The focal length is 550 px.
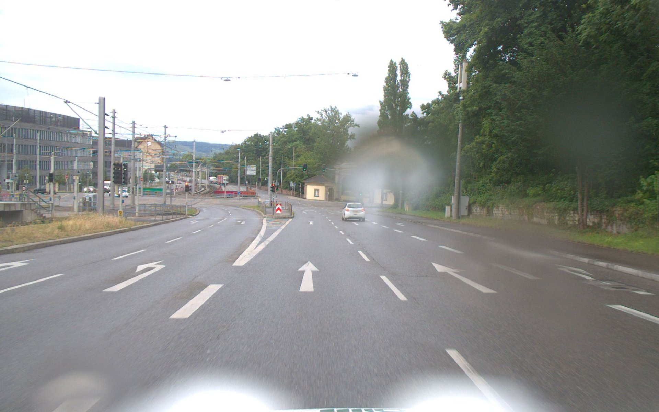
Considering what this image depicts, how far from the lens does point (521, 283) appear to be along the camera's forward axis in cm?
1046

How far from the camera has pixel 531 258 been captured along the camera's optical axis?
15174 mm

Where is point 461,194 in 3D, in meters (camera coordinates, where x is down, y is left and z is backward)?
(-0.61, -9.85, -43.05)

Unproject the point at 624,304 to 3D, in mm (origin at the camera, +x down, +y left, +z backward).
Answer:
(1441, -4299, -8213)

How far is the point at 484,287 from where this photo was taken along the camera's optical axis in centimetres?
977

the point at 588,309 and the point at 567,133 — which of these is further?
the point at 567,133

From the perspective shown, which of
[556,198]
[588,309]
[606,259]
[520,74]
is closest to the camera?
[588,309]

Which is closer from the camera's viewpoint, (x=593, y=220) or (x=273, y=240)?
(x=273, y=240)

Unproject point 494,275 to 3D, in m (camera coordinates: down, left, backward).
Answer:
(1.43, -3.29, -11.46)

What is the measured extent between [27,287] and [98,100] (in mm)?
25409

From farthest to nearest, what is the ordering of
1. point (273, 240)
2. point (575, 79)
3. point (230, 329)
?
point (575, 79) > point (273, 240) > point (230, 329)

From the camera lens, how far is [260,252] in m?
16.4

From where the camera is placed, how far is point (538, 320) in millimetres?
7082

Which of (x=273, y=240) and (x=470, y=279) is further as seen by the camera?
(x=273, y=240)

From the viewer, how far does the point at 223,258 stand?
14512 mm

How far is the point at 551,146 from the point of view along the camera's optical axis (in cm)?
2191

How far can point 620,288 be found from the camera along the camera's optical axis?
32.1 ft

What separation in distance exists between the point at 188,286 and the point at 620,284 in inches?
313

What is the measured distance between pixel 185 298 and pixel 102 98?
27285mm

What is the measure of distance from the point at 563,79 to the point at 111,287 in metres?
18.8

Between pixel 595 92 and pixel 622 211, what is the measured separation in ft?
15.5

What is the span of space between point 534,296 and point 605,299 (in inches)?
42.8

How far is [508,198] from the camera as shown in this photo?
3484 cm
